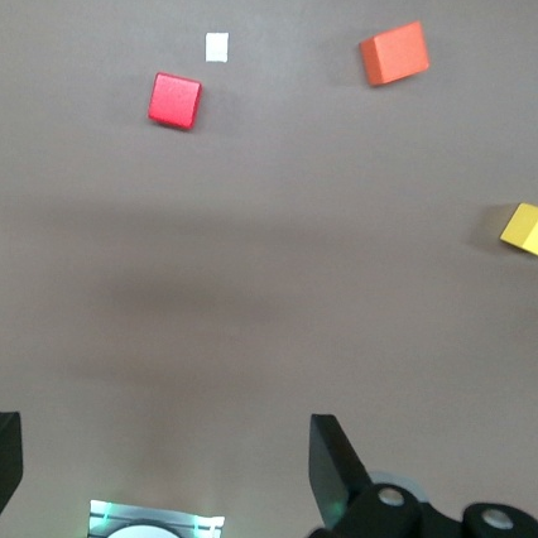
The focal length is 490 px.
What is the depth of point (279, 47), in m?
0.55
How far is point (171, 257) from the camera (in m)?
0.62
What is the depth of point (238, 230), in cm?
61.0
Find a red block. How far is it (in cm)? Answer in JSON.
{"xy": [176, 95], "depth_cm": 53.6}
